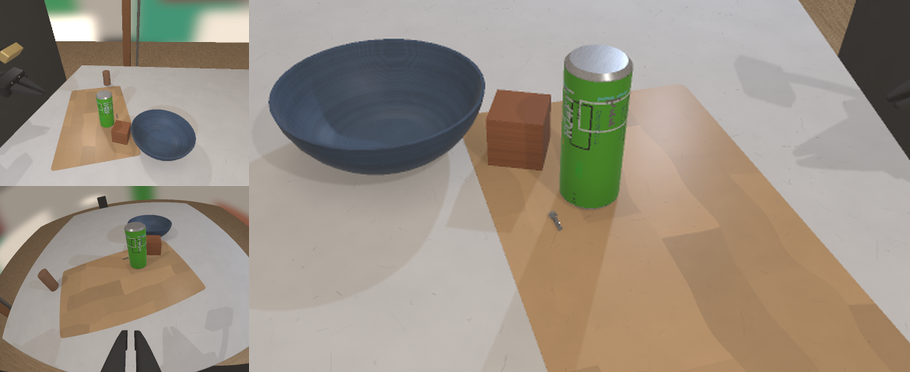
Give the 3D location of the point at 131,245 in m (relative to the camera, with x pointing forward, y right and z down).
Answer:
(0.275, 0.018, -0.085)

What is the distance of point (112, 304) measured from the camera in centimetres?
28.0

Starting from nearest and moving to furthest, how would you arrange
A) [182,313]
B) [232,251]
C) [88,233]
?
[182,313] < [232,251] < [88,233]

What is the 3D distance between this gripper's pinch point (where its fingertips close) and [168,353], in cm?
13.4

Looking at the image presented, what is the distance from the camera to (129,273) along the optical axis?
0.337 metres

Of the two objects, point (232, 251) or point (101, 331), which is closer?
point (101, 331)

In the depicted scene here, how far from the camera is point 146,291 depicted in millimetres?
288

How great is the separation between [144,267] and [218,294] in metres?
0.243

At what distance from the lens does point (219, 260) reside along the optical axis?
1.033 ft

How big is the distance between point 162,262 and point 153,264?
0.110ft

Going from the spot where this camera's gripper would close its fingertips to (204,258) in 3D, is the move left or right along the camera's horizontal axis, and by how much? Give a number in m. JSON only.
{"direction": "right", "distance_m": 0.282}

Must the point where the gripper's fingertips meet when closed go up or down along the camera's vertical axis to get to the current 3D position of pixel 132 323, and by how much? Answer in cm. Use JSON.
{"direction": "down", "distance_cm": 3.8}

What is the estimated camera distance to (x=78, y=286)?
33.5 cm

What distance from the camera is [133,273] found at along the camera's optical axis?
13.16 inches

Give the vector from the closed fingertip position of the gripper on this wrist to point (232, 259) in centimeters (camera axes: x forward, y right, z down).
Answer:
(17.8, 43.5, -14.3)

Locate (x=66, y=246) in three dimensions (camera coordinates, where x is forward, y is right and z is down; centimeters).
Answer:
(52.3, -30.2, -17.2)

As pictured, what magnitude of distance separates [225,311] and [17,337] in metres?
0.654

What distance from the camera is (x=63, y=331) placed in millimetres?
244

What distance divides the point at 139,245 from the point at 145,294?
0.407 feet

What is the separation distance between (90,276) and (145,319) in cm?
21.2

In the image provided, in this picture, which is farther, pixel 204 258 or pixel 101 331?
pixel 204 258

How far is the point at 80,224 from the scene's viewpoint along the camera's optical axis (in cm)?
69.8

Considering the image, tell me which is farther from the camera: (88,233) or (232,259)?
(88,233)

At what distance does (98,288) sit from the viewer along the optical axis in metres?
0.317

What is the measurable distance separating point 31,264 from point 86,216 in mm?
2100

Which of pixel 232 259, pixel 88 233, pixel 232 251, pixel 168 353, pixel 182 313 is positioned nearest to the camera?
pixel 168 353

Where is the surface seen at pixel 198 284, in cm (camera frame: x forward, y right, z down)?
(27.4, 21.1, 1.5)
